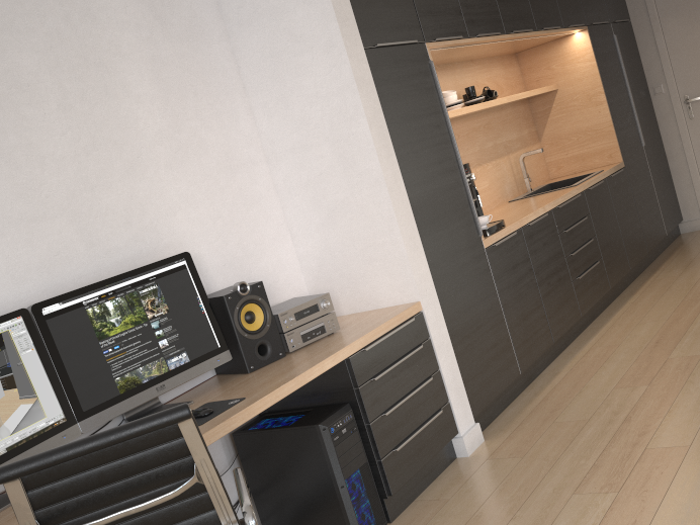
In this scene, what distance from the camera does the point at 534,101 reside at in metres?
6.97

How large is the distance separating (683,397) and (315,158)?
1.98m

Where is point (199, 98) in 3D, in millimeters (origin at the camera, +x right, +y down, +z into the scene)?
(-662, -723, 3979)

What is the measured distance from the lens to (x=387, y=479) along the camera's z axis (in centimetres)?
357

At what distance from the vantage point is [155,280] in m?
3.39

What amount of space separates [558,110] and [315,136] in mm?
3364

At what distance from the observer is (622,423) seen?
3.89 m

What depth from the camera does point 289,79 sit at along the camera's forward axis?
4.09 meters

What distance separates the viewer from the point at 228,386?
3.44 metres

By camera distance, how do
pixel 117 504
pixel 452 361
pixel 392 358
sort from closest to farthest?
pixel 117 504, pixel 392 358, pixel 452 361

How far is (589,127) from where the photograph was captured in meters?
6.79

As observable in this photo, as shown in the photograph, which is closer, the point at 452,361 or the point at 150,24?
the point at 150,24

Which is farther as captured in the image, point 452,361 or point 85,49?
point 452,361

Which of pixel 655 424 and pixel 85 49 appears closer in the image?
pixel 85 49

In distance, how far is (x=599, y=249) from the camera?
5.96m

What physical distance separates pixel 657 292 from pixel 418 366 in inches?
109

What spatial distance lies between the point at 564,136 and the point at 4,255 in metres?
4.87

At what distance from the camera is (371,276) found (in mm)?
4123

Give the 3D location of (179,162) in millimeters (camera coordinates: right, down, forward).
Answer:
(-718, -423, 3808)

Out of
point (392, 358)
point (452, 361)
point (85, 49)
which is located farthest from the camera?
point (452, 361)

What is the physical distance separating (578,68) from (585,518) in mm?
4393

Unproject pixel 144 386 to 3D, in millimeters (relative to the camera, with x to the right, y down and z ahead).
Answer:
(-735, 444, 3234)

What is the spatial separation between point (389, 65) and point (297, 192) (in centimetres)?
73
